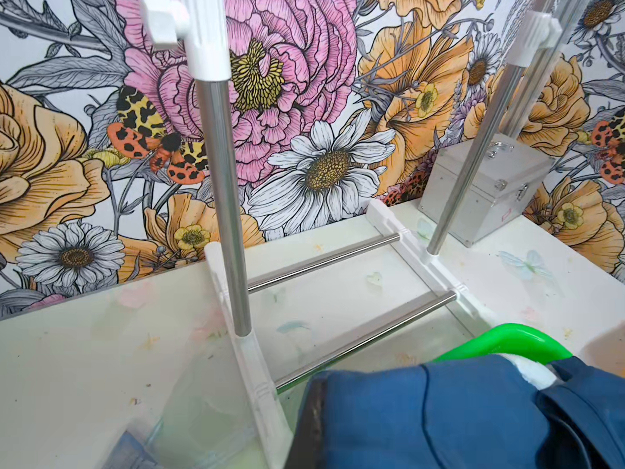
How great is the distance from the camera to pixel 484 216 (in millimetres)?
594

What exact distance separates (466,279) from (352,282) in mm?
242

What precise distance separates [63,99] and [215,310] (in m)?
0.32

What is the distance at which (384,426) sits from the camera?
0.456ft

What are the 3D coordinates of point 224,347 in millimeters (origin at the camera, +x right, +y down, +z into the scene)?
(-131, 159, 447)

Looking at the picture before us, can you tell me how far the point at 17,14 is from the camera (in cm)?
30.1

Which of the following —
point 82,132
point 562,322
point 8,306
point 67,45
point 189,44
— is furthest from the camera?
point 562,322

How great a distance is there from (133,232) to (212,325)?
0.19m

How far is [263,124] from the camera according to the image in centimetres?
47.9

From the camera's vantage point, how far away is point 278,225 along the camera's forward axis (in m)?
0.62

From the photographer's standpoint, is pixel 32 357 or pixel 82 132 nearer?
pixel 82 132

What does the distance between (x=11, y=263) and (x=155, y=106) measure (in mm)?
292

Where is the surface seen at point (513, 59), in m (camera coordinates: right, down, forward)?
(0.247, -0.201, 0.338)

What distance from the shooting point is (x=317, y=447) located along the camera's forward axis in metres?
0.07

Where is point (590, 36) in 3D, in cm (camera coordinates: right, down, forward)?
(62.0, -41.1, 60.1)

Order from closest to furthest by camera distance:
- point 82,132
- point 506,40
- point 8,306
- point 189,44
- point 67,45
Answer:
point 189,44, point 67,45, point 82,132, point 8,306, point 506,40

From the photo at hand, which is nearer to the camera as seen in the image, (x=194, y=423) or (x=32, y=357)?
(x=194, y=423)

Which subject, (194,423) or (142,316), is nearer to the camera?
(194,423)

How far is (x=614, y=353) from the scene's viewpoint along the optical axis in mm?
480

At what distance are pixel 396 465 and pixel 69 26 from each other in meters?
0.46

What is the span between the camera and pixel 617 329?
1.698 ft

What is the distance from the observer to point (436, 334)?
48.6 cm

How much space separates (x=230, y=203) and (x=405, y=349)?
0.36m
